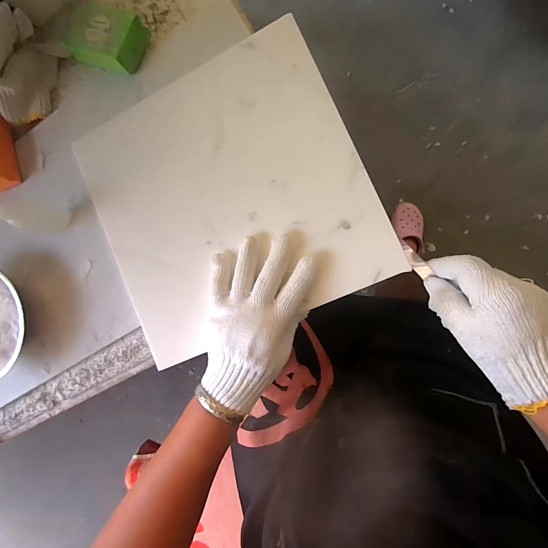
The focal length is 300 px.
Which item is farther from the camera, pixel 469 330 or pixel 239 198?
pixel 239 198

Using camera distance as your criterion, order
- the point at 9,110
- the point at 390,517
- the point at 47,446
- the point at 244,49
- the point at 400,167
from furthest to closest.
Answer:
1. the point at 47,446
2. the point at 400,167
3. the point at 9,110
4. the point at 244,49
5. the point at 390,517

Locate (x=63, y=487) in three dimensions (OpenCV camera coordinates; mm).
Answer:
(-1129, 1132, 1600)

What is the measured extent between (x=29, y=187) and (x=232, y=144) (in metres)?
0.27

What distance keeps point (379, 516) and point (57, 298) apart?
454 millimetres

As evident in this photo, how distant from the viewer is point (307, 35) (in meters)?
1.14

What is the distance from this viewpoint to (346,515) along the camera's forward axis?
0.849 feet

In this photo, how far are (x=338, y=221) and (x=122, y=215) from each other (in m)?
0.26

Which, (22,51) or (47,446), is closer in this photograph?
(22,51)

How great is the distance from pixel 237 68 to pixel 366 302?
15.26 inches

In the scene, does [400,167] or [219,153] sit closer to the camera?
[219,153]

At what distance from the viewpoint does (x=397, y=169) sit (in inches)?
43.23

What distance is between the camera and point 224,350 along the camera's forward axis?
295mm

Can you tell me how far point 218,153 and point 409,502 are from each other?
1.274 feet

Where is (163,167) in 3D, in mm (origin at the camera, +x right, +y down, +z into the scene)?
(-132, -129, 346)

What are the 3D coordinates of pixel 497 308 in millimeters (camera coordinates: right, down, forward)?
(180, 27, 246)

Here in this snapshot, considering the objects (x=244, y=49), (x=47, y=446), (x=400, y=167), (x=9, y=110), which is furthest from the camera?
(x=47, y=446)

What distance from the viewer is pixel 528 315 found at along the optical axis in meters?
0.24

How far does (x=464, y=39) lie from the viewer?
107.0 centimetres

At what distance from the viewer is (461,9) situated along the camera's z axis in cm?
105.4

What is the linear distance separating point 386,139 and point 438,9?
0.49 m

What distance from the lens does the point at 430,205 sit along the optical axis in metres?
1.10

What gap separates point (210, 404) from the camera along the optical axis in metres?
0.29
